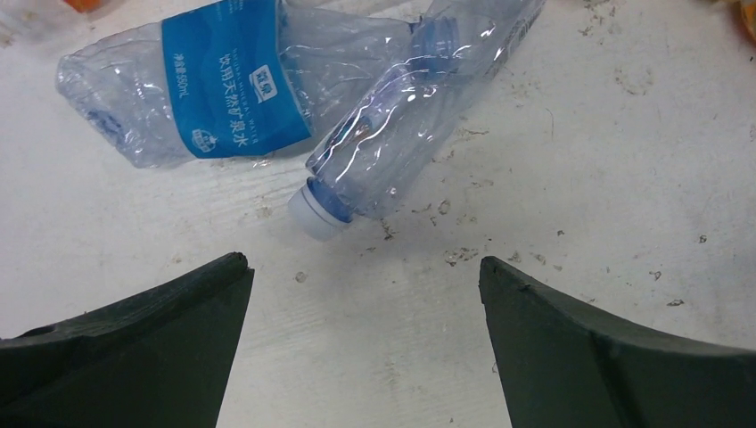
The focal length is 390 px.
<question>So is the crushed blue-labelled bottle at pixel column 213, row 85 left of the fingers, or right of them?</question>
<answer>left</answer>
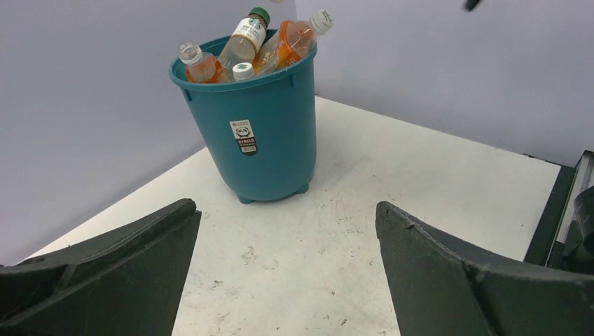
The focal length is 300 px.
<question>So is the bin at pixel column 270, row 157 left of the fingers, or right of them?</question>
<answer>left</answer>
